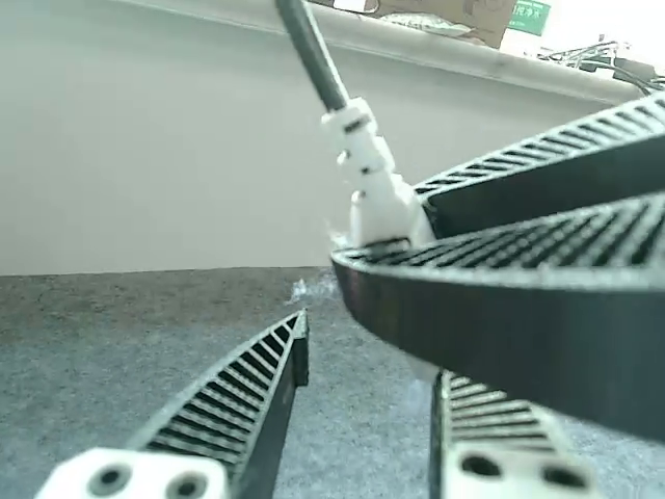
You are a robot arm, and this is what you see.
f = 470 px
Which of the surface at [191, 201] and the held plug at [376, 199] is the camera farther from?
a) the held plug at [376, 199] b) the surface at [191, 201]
b
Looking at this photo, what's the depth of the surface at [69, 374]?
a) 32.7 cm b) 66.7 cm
a
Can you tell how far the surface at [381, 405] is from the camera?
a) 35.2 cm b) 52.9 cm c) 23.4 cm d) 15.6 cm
a
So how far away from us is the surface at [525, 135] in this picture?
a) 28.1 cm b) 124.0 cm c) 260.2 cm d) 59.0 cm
d
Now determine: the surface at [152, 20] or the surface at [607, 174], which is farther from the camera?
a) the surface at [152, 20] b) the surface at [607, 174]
a
